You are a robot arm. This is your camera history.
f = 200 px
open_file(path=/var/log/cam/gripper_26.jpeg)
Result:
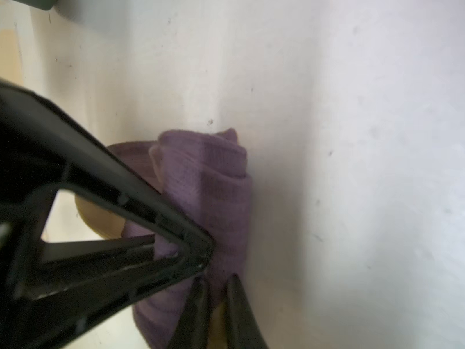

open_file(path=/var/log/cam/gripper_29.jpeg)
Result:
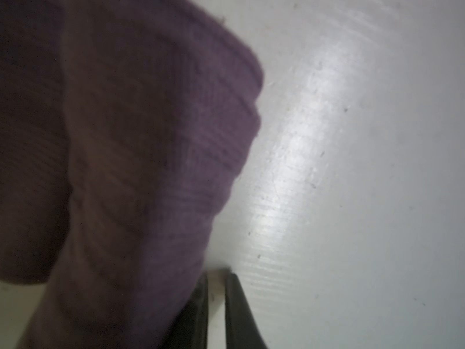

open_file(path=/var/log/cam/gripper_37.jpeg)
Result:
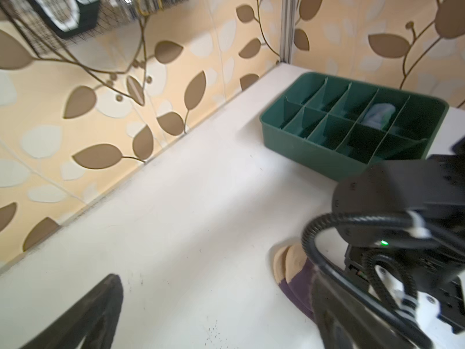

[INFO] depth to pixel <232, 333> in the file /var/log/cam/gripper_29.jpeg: 2.4 inches
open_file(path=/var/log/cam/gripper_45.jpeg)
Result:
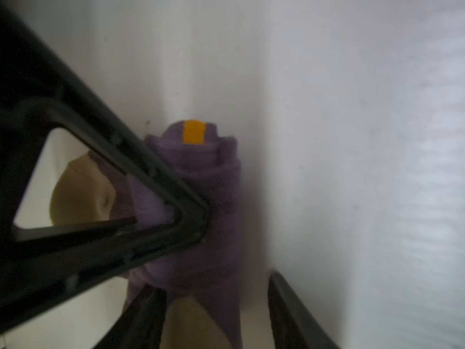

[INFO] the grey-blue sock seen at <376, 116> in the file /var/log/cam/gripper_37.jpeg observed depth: 17.9 inches
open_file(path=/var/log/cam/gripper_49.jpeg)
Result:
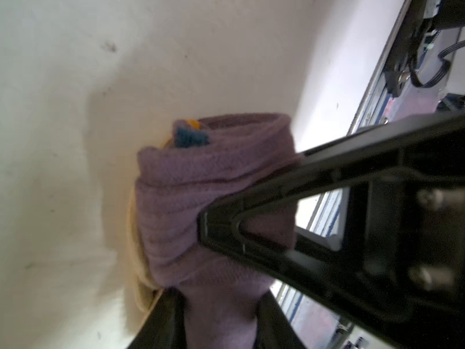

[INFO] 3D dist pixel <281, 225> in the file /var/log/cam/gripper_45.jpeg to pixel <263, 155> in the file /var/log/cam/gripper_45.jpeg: 1.3 inches
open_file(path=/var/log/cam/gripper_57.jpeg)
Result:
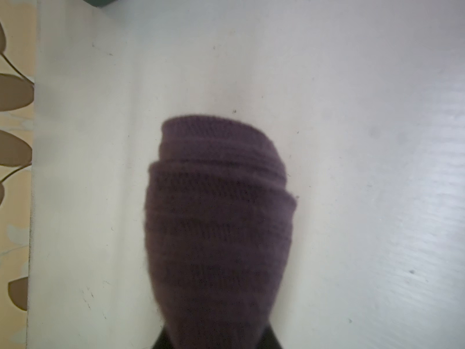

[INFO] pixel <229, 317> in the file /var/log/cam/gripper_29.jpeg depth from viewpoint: 2.8 inches
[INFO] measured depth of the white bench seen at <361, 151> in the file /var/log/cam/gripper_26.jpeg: 2.7 inches
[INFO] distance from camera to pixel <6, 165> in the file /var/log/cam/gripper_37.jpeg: 14.4 inches
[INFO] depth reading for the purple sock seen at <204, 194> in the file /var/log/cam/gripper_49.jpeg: 2.7 inches
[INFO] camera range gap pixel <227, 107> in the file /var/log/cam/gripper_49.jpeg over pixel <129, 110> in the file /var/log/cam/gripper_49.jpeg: 1.2 inches
